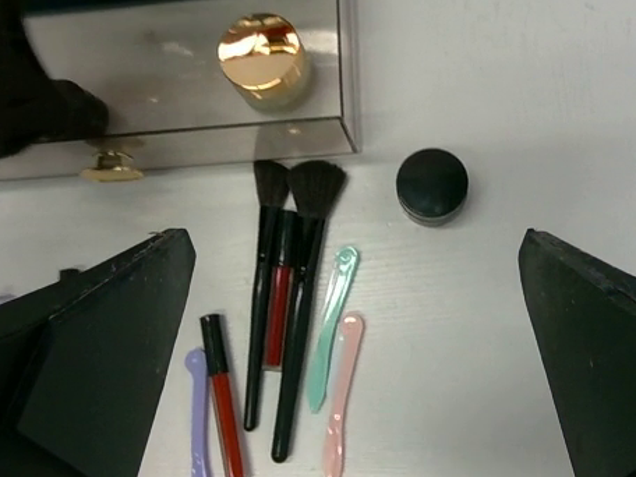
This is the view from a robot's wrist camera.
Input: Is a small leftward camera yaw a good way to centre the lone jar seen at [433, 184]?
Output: no
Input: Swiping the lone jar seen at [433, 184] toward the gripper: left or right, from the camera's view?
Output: left
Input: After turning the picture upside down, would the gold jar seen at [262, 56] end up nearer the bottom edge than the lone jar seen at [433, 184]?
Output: yes
